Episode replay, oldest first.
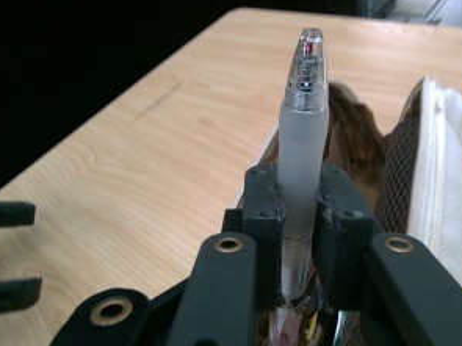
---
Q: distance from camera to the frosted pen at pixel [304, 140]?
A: 84 mm
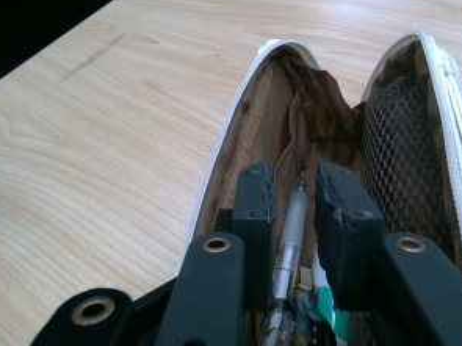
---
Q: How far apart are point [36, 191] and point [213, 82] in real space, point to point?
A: 169 mm
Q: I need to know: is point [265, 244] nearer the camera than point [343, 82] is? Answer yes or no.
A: yes
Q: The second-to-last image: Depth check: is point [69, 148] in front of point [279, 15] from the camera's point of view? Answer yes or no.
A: yes
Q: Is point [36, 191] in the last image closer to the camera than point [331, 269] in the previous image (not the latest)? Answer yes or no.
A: no
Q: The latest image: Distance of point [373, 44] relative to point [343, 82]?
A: 58 mm
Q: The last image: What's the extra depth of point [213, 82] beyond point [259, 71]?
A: 156 mm
